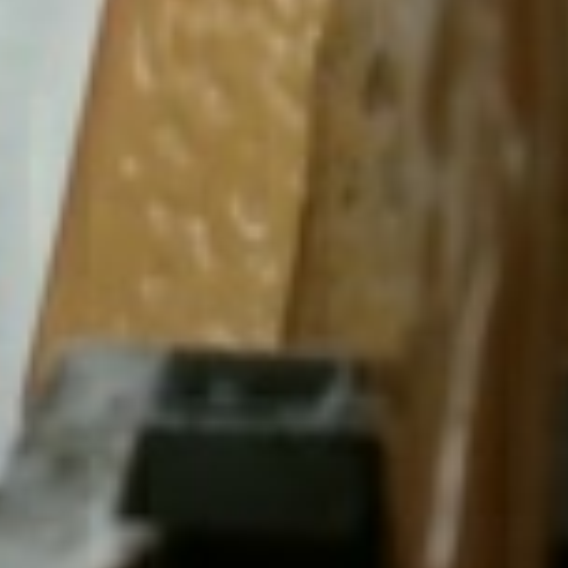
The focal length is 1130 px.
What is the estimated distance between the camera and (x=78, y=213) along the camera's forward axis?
0.416 feet

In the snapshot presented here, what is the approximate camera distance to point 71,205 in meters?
0.128

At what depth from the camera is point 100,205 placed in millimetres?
124

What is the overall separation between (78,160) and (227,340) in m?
0.028

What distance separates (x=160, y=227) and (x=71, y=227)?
0.047ft

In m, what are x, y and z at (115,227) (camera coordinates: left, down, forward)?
(0.018, -0.006, 0.123)

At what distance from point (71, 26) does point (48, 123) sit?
0.046ft

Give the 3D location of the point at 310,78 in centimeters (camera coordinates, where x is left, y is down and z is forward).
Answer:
(-0.2, -1.9, 10.3)

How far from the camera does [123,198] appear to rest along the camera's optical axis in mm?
122

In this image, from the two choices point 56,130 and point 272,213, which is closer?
point 272,213

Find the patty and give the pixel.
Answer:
(467, 213)

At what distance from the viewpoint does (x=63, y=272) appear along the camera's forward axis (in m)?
0.130

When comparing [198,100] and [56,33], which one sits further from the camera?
[56,33]

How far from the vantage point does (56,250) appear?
13.0 centimetres

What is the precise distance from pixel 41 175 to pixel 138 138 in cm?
4.1

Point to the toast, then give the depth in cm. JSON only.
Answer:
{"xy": [205, 115], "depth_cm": 11.3}

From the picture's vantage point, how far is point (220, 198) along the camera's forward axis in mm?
113

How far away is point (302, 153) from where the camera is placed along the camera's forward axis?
0.105m

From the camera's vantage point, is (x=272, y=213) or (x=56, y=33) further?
(x=56, y=33)
